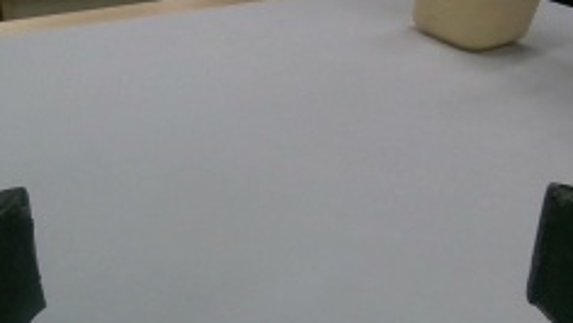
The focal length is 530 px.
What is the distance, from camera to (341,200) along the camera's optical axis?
26.1 cm

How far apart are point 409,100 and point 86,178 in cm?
22.1

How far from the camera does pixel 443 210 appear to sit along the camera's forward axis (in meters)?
0.265

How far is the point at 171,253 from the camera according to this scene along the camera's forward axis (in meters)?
0.214

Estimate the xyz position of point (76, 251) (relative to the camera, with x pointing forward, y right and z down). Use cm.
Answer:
(20.7, -8.6, 3.7)

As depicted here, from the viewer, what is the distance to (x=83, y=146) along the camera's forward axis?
272 millimetres

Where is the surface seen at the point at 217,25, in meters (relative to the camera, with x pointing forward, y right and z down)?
(0.453, -0.061, -0.117)

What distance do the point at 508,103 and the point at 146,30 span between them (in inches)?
11.03

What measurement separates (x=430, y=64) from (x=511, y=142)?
11.9 centimetres

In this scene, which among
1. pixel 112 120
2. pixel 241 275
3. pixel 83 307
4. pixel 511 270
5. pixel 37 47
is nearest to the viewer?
pixel 83 307

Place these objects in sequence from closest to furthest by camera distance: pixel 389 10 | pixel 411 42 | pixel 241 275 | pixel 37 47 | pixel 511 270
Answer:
1. pixel 241 275
2. pixel 511 270
3. pixel 37 47
4. pixel 411 42
5. pixel 389 10

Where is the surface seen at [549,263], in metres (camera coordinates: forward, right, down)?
(0.088, 0.041, 0.016)

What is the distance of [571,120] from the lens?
0.370 m

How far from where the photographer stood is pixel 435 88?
38.9cm

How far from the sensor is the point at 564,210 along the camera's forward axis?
0.084 m

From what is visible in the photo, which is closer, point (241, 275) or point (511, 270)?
point (241, 275)

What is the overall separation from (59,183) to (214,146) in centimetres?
8.5

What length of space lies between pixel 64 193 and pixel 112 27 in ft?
0.743

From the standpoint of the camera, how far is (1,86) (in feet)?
1.043

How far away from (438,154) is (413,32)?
215 mm

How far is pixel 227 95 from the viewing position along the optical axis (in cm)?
34.1

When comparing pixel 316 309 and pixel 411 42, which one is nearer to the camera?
pixel 316 309

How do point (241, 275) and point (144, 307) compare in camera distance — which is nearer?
point (144, 307)
